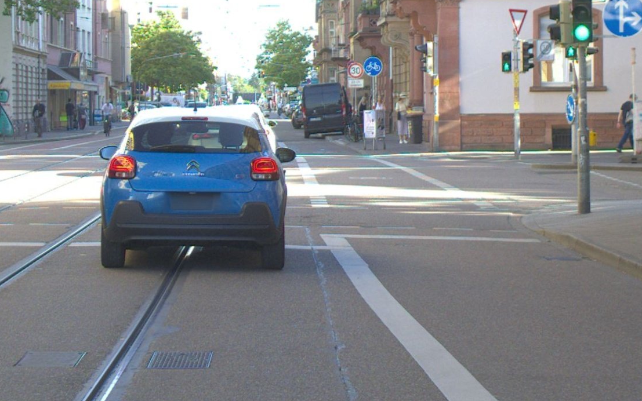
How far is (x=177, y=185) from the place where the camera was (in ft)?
57.0

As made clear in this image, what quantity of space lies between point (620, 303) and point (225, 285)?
3.23 meters

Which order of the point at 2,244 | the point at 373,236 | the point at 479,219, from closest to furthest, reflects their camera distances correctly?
the point at 2,244 < the point at 373,236 < the point at 479,219

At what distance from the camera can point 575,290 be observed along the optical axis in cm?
1672

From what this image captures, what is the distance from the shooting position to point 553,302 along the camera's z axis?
15553 mm

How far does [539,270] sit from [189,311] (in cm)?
519

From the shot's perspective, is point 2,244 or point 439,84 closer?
point 2,244

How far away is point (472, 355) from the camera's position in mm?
12127

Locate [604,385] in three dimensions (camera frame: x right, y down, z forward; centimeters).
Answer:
(155, 100, 1102)

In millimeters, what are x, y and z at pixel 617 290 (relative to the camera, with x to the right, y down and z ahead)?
(2483, 744, 16793)

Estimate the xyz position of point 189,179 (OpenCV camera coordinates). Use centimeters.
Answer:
(-115, -18, 1736)

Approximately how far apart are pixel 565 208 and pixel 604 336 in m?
15.6

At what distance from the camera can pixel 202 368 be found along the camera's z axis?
1138cm

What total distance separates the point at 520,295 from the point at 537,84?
44269mm

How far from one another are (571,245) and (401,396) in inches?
478

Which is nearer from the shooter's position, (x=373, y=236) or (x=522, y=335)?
(x=522, y=335)

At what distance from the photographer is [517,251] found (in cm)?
2124

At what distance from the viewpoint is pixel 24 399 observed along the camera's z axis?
33.3 feet

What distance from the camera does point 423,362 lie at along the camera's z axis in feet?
38.2

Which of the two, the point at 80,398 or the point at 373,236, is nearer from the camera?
the point at 80,398

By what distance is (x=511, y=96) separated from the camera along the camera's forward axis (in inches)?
2358

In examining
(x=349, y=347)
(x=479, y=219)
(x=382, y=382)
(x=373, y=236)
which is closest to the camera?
(x=382, y=382)

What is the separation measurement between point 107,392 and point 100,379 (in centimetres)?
54
